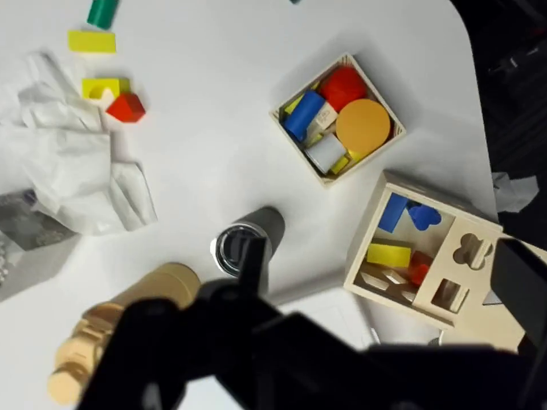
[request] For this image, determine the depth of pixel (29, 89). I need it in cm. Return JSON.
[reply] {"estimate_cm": 67.5}
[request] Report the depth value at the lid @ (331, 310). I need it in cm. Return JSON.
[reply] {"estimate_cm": 64.5}
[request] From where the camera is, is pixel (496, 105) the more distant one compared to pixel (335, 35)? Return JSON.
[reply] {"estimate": true}
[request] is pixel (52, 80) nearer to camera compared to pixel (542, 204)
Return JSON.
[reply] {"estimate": true}
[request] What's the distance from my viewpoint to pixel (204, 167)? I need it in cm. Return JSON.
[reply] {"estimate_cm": 65.8}
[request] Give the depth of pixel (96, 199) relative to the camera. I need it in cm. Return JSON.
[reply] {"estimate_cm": 63.4}
